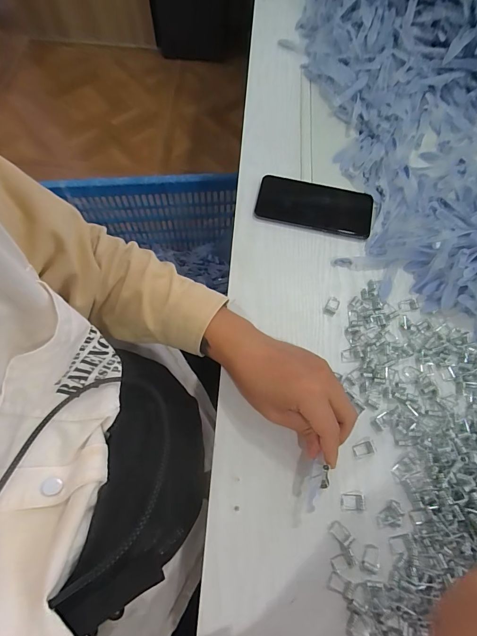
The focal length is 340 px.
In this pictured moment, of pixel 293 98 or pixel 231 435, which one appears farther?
pixel 293 98

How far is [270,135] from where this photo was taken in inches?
20.62

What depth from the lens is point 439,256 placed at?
0.428m

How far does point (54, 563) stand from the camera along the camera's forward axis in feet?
0.792

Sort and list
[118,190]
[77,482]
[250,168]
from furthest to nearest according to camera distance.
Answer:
[118,190] > [250,168] > [77,482]

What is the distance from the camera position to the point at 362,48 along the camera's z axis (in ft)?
1.808

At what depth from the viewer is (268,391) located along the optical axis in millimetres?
327

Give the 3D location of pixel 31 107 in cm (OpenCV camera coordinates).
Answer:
(-100.9, -102.8, 167.9)

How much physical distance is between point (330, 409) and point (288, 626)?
0.635ft

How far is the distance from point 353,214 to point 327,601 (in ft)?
1.429

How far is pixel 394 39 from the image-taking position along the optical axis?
564 millimetres

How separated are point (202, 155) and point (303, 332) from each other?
4.056 ft

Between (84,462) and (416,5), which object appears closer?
(84,462)

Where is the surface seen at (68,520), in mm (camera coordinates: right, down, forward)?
(-128, 153, 260)

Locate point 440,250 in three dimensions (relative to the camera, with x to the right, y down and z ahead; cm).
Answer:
(25.1, -8.4, 42.7)

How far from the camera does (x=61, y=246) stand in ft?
1.060

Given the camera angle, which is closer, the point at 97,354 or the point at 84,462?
the point at 84,462

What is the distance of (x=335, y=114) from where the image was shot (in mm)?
541

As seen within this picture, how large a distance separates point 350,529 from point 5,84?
90.05 inches

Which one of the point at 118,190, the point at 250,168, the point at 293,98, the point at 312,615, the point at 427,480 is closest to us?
the point at 312,615

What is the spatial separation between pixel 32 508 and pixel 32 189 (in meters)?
0.278

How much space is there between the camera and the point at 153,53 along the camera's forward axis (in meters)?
1.505

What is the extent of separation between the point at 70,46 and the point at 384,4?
1560mm
